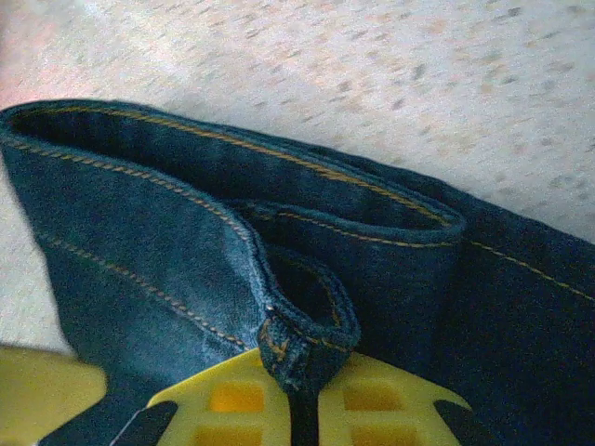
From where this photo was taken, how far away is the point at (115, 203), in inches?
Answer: 5.4 inches.
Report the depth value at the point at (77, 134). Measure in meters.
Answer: 0.156 meters.
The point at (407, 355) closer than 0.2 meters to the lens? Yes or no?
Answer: Yes.
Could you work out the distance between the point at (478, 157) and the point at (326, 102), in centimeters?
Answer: 5.8 centimeters.
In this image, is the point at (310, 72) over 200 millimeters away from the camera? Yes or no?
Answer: No.
